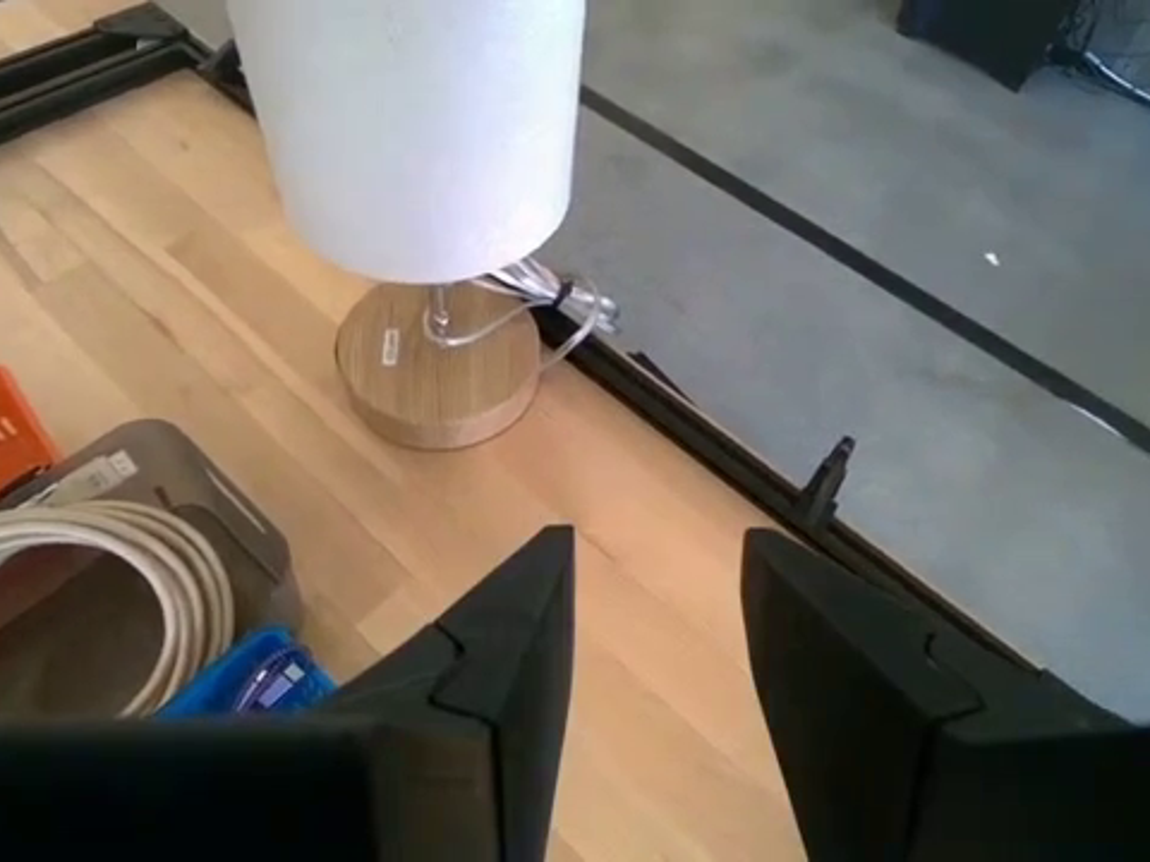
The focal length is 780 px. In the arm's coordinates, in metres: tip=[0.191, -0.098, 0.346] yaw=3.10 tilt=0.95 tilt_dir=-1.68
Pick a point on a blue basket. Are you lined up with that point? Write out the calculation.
Blue basket: at (291, 654)
Going straight down, the gripper lands at: (554, 842)
Offset right in the image ~ -0.137 m
Offset up in the image ~ 0.076 m
Image right, in the arm's axes = (cos(yaw), sin(yaw)) = (cos(3.10), sin(3.10)) = (-0.999, 0.042)
Image up, in the arm's axes = (-sin(yaw), cos(yaw)) = (-0.042, -0.999)
Move = offset right * image right + offset up * image up = -0.137 * (-0.999, 0.042) + 0.076 * (-0.042, -0.999) = (0.134, -0.082) m
New position = tip + move = (0.191, -0.098) + (0.134, -0.082) = (0.325, -0.180) m
Length of the move = sqrt(0.134**2 + (-0.082)**2) = 0.157 m
Lined up (within 0.02 m)? 0.157 >= 0.02, so no
